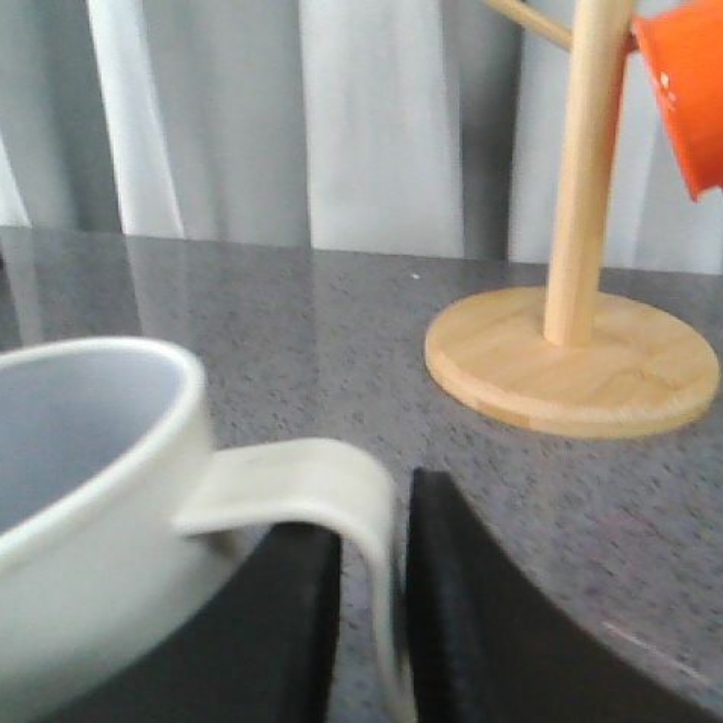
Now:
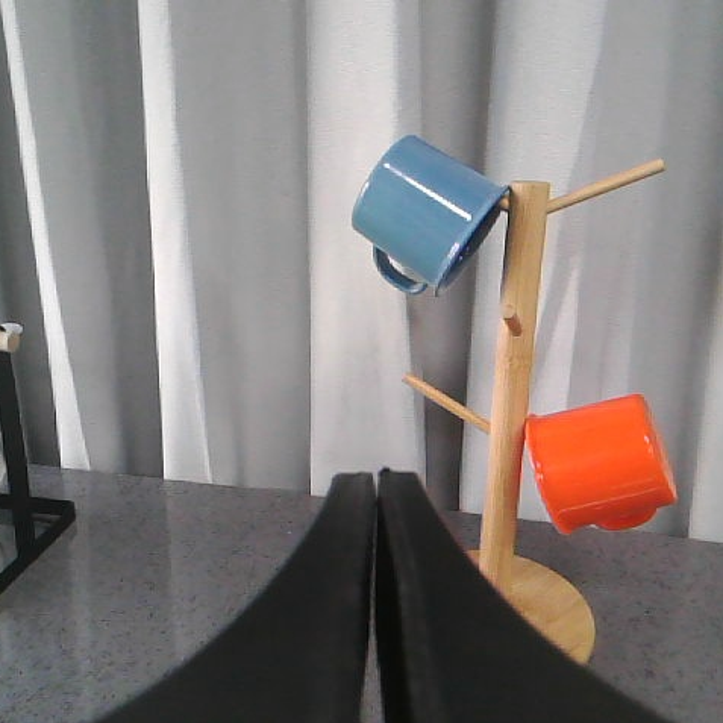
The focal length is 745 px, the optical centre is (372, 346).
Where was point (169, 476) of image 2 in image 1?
[129, 232]
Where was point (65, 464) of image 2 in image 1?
out of view
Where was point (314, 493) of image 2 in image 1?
[316, 245]
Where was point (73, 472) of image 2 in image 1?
[6, 228]
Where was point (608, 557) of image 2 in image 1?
[717, 298]
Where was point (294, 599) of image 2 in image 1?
on the gripper
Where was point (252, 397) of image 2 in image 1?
[232, 122]
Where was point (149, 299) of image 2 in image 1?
out of view
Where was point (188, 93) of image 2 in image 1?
out of view
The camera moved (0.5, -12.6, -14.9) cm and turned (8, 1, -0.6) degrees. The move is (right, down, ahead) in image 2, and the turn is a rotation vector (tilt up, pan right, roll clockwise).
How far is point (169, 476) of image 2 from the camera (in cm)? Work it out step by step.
In image 1: (129, 232)
Lens distortion: small
Corrected for the turn = (129, 232) rotated by (-8, -1, 0.6) degrees = (118, 334)
Parallax in y = 334 − 476 = -142 px
Pixels from centre = 334 − 346 = -12 px
Depth = (focal length × move down − pixels from centre × move ahead) / parallax = (745 × (-12.6) − (-12) × (-14.9)) / (-142) = (-9387 − 178.8) / (-142) = -9565.8 / (-142) = 67.4 cm
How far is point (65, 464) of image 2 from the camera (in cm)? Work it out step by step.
In image 1: out of view, so can't triangulate
Estimated depth ≈ 69.6 cm
